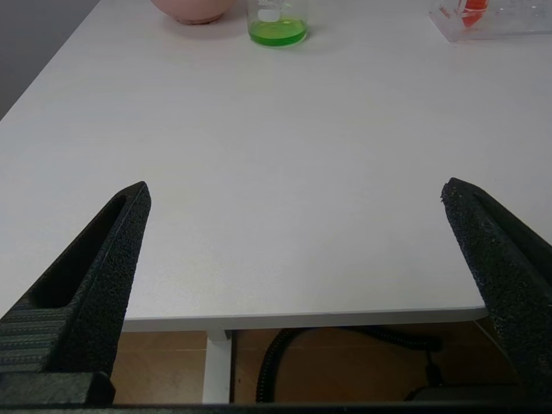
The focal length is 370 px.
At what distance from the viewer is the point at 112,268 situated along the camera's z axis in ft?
0.301

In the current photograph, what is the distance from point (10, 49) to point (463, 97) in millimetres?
807

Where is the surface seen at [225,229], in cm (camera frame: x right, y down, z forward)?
(-3.6, 1.6, 26.9)

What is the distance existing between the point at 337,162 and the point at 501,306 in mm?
228

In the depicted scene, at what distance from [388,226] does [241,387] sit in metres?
0.747

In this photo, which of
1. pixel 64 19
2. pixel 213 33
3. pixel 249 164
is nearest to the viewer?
pixel 249 164

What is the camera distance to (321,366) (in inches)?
34.68

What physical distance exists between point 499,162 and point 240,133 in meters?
0.220

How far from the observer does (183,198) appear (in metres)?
0.290

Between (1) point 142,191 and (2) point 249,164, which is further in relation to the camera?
(2) point 249,164

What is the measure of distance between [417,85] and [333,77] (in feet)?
0.282

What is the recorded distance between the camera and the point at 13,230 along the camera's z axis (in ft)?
0.899

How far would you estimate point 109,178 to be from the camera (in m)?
0.307

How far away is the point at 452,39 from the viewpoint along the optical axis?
0.439 metres

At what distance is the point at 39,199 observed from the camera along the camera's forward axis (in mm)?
294

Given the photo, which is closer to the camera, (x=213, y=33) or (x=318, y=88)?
(x=318, y=88)

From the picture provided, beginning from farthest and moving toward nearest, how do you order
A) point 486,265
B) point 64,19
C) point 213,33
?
point 64,19 > point 213,33 > point 486,265

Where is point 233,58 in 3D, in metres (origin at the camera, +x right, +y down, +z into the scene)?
(-0.050, -0.173, 0.430)

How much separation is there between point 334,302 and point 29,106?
37.0 centimetres

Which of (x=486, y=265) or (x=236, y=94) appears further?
(x=236, y=94)

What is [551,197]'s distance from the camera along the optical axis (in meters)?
0.278

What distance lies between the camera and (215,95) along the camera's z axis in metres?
0.383

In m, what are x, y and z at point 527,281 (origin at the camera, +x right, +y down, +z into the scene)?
(0.055, 0.016, 0.082)
